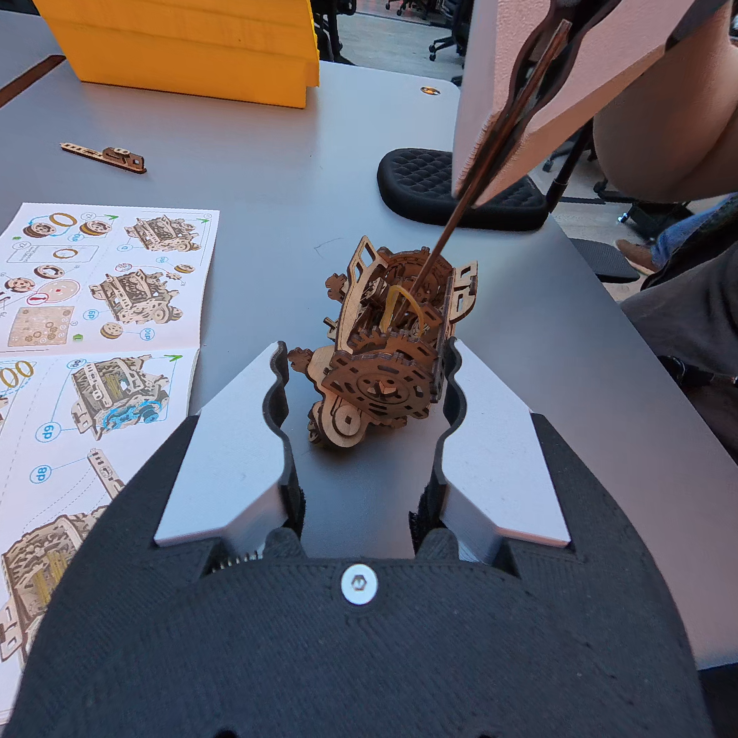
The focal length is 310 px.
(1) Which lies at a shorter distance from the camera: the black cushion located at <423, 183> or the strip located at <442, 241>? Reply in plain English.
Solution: For the black cushion located at <423, 183> versus the strip located at <442, 241>, closer to the camera is the strip.
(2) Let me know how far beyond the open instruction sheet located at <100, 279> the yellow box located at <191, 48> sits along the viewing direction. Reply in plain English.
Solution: From the camera, the yellow box located at <191, 48> is more distant than the open instruction sheet located at <100, 279> by 14.6 centimetres.
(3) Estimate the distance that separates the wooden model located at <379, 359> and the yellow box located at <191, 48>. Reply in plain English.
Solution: The real-world distance between the wooden model located at <379, 359> and the yellow box located at <191, 48> is approximately 47.7 centimetres.
